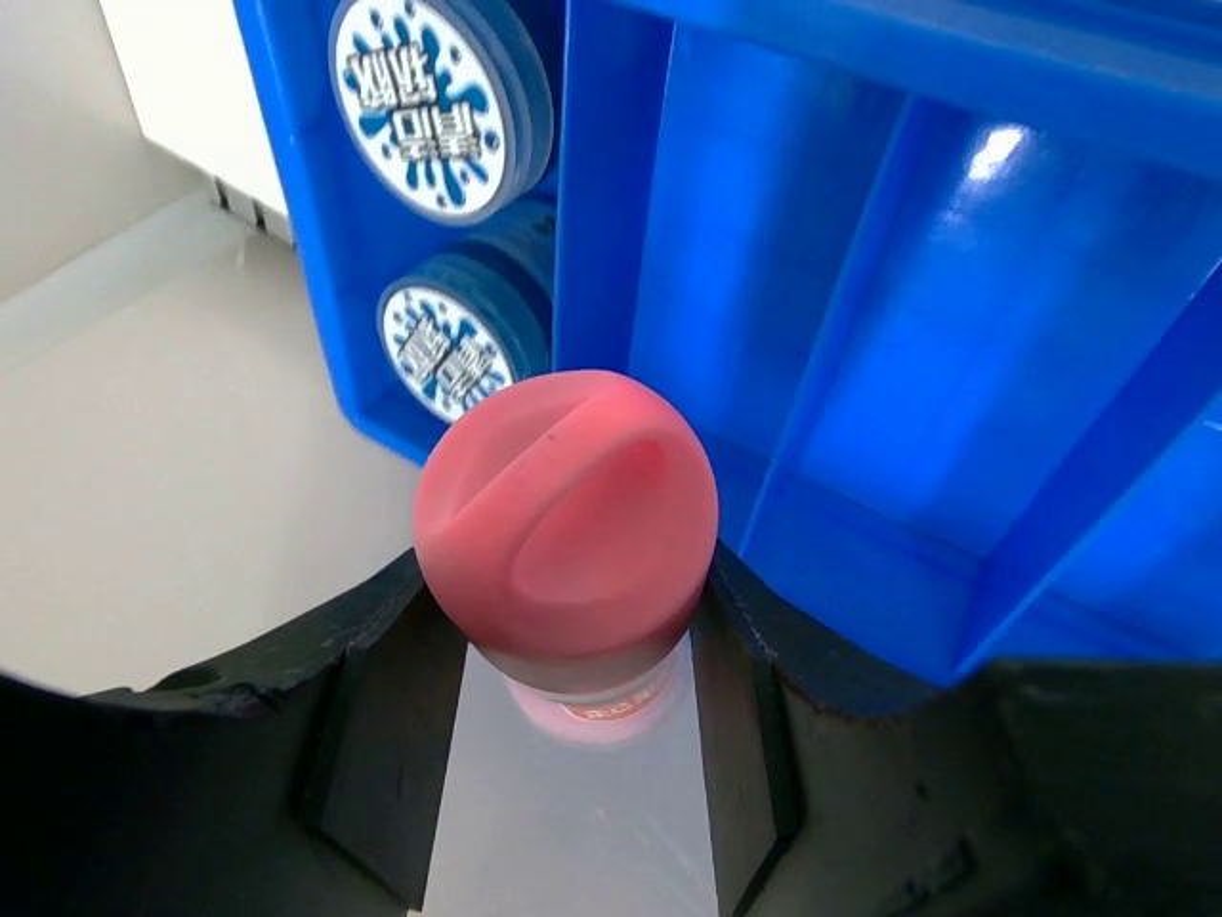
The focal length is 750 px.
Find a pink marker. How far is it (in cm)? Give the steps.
Position in the image: (566, 507)
Endpoints: (478, 406), (672, 652)
Size in pixels = sqrt((672 - 478)^2 + (652 - 406)^2) = 313 px
True size ≈ 5.2 cm
Distance from the camera = focal length * true size / size in pixels = 750 * 5.2 / 313 = 12.5 cm
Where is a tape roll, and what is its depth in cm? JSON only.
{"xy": [440, 83], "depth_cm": 19.0}
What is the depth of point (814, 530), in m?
0.287
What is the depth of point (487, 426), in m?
0.122
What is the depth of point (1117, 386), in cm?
22.0
